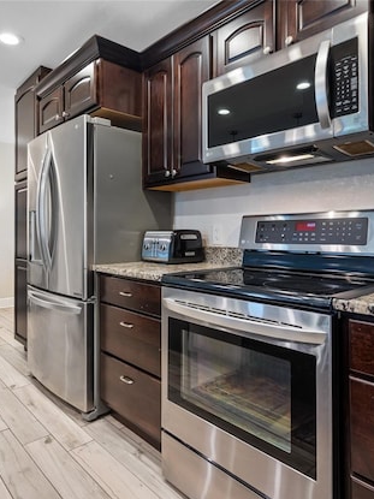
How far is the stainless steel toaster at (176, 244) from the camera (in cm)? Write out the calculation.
Edge pixels: (141, 248), (203, 246)
Actual size ≈ 39.3 cm
Apparent size = sqrt((203 - 141)^2 + (248 - 246)^2) = 62 px
Focal length ≈ 360 px
Distance = focal length * actual size / apparent size = 360 * 39.3 / 62 = 228.2 cm
